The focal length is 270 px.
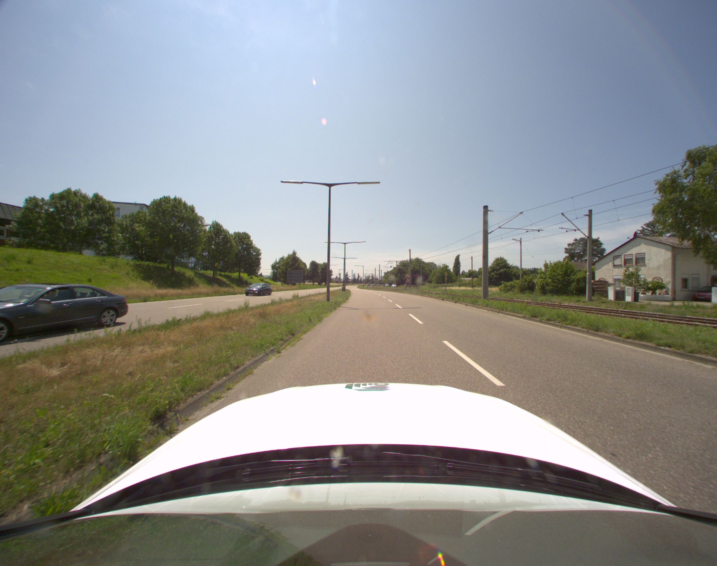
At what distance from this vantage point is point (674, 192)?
1954 cm

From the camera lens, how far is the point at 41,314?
729 centimetres

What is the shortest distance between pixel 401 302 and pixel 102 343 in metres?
17.2

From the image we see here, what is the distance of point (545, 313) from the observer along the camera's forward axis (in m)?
9.81

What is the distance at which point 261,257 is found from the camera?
57.6 metres

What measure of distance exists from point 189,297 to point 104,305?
15.3m

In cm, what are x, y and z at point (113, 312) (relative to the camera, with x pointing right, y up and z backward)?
(-871, -107, -935)

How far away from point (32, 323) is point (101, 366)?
569 centimetres

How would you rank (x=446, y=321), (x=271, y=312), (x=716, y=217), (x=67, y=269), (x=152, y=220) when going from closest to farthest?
(x=446, y=321) < (x=271, y=312) < (x=716, y=217) < (x=67, y=269) < (x=152, y=220)

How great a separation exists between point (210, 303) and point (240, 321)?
38.1 ft

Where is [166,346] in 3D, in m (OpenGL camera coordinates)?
(-3.72, -1.22, -5.06)

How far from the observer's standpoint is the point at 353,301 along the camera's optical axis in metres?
22.6

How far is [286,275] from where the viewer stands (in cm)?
6944

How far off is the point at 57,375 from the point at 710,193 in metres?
34.5

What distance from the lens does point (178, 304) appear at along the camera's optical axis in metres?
17.5

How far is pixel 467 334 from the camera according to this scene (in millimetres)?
7529

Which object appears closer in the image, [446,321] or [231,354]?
[231,354]

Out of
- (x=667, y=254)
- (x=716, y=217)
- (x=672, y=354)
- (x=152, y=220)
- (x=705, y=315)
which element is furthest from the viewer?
(x=152, y=220)

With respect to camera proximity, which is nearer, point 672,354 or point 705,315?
point 672,354

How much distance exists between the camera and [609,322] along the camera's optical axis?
24.0ft

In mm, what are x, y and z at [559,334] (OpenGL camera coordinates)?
(5402, -1438, -7398)

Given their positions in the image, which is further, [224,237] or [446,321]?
[224,237]

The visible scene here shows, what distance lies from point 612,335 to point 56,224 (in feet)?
157
